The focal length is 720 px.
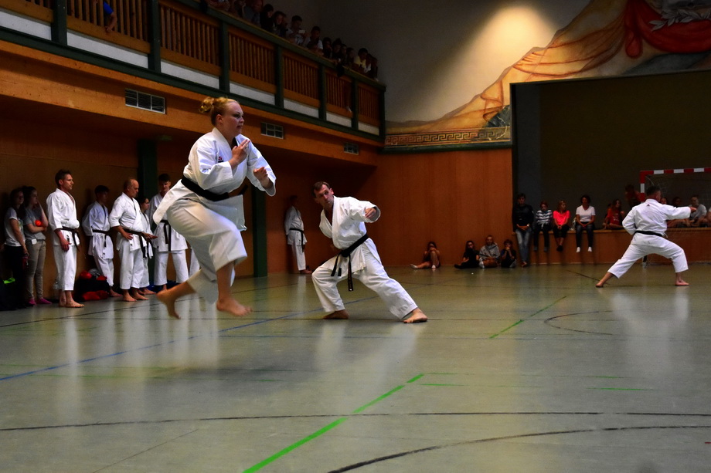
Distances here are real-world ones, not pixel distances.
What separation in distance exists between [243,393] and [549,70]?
1409 centimetres

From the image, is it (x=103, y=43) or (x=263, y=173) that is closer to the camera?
(x=263, y=173)

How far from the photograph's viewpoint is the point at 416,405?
9.62ft

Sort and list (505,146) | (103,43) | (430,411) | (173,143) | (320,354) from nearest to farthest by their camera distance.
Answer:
(430,411)
(320,354)
(103,43)
(173,143)
(505,146)

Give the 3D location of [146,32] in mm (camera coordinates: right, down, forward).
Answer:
(-2748, -2692, 9445)

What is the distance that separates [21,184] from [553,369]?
764 cm

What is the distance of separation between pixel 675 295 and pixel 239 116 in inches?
210

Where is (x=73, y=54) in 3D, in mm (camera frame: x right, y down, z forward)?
(-3151, -2034, 8016)

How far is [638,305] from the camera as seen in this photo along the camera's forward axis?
260 inches

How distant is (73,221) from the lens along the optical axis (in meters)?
8.26

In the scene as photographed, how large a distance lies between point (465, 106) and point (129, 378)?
13797 mm

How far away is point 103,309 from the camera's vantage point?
7754 millimetres

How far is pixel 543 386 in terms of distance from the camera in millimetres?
3250

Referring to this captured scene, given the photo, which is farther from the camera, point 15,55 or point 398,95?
point 398,95

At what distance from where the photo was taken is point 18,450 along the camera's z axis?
244 centimetres

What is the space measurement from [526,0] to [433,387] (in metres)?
14.5

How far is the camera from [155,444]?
2.47m

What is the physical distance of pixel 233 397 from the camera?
3186mm

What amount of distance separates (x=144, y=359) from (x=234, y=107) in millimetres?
1603

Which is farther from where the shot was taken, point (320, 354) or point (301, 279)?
point (301, 279)

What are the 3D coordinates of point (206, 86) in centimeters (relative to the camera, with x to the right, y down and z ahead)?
(-216, -219, 1043)

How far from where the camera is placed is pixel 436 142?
659 inches

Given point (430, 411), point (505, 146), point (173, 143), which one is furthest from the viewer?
point (505, 146)
